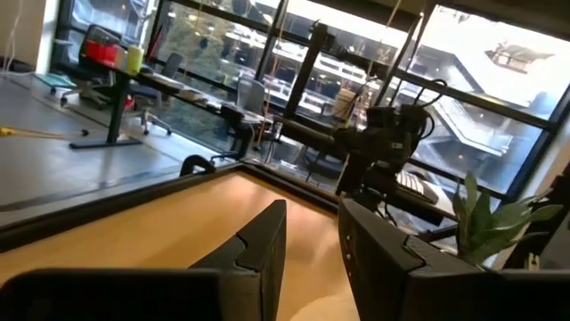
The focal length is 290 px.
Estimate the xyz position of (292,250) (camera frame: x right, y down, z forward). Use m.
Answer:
(0.009, 0.155, 0.515)

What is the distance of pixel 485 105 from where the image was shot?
3.110 meters

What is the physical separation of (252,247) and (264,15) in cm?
405.8

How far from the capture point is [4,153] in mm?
2151

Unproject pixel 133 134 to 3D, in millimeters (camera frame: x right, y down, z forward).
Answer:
(-1921, -364, 3567)

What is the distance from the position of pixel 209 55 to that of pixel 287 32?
42.46 inches

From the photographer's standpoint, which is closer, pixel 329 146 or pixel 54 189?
pixel 329 146

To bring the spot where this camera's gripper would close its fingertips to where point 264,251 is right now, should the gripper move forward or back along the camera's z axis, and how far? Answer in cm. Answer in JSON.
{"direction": "back", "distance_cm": 4.4}

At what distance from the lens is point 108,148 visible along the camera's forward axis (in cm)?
294.0

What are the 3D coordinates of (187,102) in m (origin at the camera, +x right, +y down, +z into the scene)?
(-0.764, -0.468, 2.197)

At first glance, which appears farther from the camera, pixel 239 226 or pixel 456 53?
pixel 456 53

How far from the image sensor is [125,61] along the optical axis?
8.218 feet

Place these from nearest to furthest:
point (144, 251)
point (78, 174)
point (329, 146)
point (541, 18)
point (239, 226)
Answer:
point (144, 251), point (239, 226), point (329, 146), point (78, 174), point (541, 18)

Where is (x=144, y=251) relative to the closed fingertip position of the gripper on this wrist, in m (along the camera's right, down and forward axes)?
(-0.196, 0.095, 0.264)

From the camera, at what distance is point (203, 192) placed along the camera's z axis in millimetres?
609

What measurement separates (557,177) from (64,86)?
5289 mm

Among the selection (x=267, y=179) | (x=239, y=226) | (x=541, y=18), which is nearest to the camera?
(x=239, y=226)

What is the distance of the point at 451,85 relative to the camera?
3187 mm

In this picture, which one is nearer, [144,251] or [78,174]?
[144,251]

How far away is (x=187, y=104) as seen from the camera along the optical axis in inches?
86.77

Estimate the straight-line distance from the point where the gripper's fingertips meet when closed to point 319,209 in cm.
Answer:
66.8

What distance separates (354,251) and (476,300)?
47mm

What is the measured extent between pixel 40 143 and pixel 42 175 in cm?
63.6

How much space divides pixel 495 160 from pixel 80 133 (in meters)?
4.496

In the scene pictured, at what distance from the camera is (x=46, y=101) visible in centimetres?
352.7

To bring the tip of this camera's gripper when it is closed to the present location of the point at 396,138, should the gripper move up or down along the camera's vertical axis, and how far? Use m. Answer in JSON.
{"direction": "up", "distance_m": 0.067}

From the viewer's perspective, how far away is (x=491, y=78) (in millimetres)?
3064
